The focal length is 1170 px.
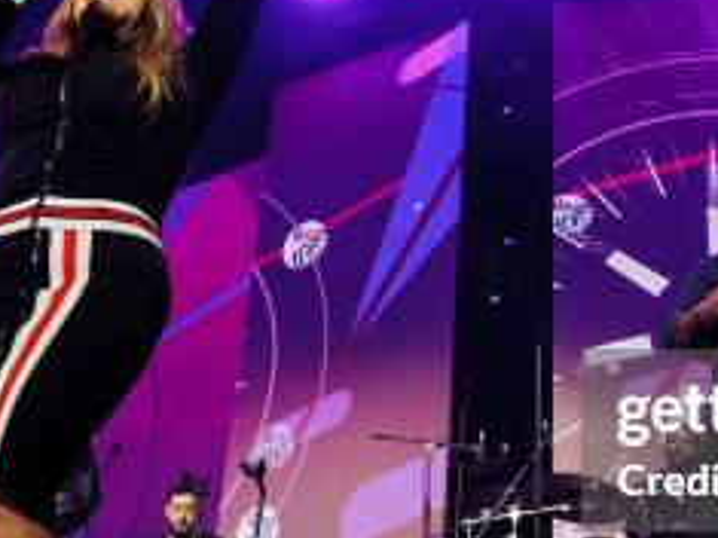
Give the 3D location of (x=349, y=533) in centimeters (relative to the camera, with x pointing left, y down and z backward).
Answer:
(4, 146, -651)

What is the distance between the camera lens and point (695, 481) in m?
3.74

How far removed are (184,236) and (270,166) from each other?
820 mm

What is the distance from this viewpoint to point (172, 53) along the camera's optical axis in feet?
6.30

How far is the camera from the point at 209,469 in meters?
7.27

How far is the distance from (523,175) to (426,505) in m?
2.18

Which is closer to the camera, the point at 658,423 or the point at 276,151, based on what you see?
the point at 658,423

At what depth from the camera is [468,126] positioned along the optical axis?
23.6 feet

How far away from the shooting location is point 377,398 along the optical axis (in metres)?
6.76

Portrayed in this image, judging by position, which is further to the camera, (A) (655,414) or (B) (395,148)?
(B) (395,148)

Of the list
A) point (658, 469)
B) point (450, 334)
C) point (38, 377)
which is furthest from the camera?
point (450, 334)

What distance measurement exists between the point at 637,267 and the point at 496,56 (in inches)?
72.2

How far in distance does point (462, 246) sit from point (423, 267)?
278mm

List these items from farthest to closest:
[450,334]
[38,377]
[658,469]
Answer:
[450,334] → [658,469] → [38,377]

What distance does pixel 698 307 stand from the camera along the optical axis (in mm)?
3952

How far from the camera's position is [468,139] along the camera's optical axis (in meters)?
7.17

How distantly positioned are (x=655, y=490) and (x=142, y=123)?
3.88m

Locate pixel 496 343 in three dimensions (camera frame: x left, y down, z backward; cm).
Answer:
(-81, 44, -682)

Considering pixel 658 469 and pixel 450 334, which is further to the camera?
pixel 450 334

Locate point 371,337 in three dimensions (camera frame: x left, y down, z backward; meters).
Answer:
(-0.08, 0.40, -6.93)

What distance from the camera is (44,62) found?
1944 mm

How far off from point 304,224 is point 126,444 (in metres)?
1.84

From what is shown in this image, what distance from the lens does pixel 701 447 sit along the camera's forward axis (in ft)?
13.1
